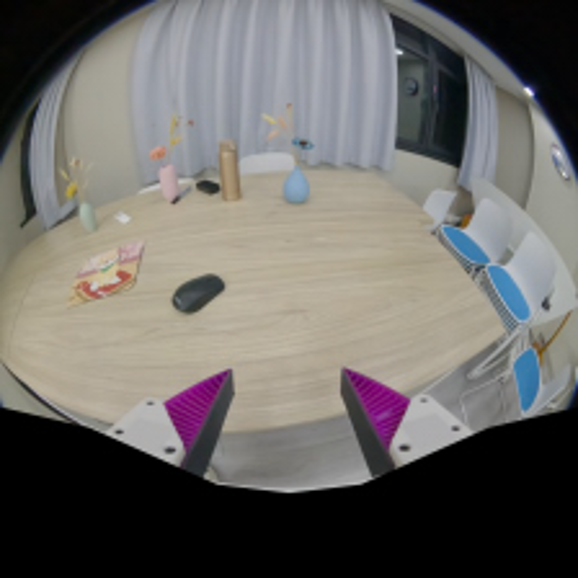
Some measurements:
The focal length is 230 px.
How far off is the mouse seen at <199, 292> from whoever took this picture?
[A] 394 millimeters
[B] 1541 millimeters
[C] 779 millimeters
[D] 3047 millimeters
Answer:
A
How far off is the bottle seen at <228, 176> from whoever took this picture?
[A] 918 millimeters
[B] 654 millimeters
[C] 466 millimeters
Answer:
B
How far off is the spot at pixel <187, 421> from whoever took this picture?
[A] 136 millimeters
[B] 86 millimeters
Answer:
B
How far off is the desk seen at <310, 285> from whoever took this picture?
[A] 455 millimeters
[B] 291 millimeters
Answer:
A
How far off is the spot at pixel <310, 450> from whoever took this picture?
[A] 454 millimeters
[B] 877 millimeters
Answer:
B
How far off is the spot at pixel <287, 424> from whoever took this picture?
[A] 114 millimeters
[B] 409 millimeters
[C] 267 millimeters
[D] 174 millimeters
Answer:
C
